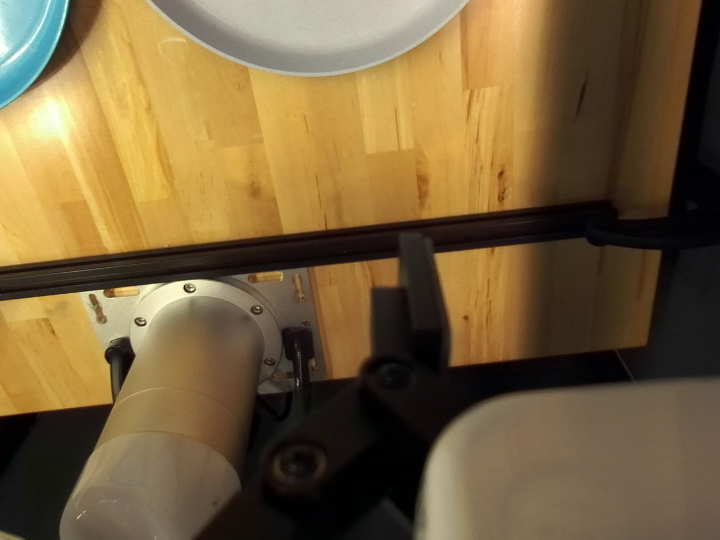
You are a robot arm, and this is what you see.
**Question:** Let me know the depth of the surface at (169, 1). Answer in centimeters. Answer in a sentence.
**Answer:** Relative to the camera, the surface at (169, 1) sits at a depth of 36.3 cm.

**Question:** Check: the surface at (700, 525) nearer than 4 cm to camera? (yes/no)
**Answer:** no

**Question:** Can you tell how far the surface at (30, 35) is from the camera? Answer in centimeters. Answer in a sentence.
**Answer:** The surface at (30, 35) lies at roughly 37.6 cm from the camera.

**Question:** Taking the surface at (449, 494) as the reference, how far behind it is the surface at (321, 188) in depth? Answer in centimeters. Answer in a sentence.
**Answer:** The surface at (321, 188) is farther from the camera than the surface at (449, 494) by 37.8 cm.

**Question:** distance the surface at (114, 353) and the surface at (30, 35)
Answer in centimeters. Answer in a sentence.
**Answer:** A string stretched from the surface at (114, 353) to the surface at (30, 35) would measure 25.7 cm.

